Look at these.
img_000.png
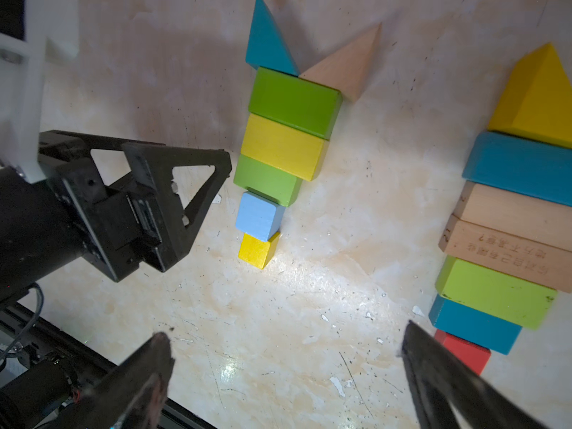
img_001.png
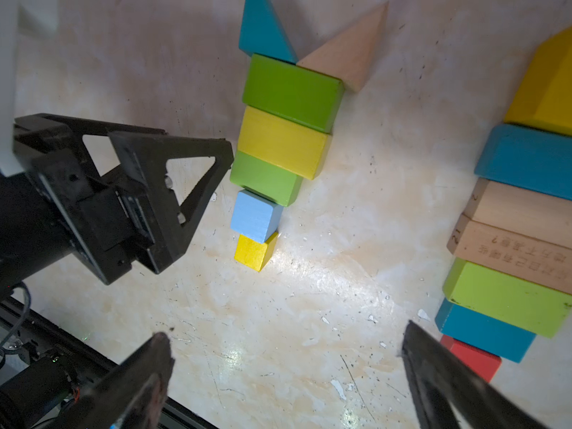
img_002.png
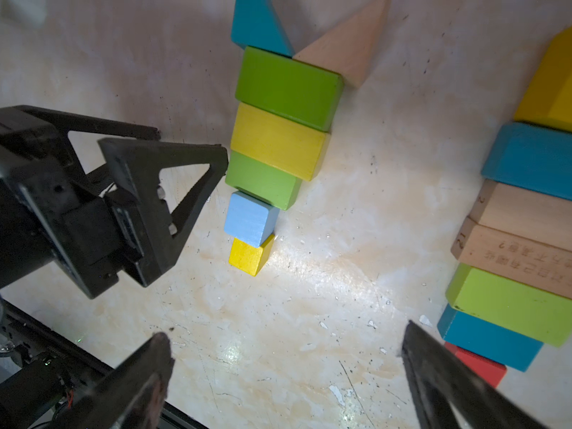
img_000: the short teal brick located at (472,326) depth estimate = 17.7 centimetres
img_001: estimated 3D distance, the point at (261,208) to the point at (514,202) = 16.0 centimetres
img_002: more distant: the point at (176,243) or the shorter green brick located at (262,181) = The shorter green brick located at (262,181)
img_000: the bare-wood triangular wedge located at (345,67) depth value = 15.4 centimetres
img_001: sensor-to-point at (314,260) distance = 20.7 centimetres
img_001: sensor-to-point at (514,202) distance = 14.3 centimetres
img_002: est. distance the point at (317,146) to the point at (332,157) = 3.0 centimetres
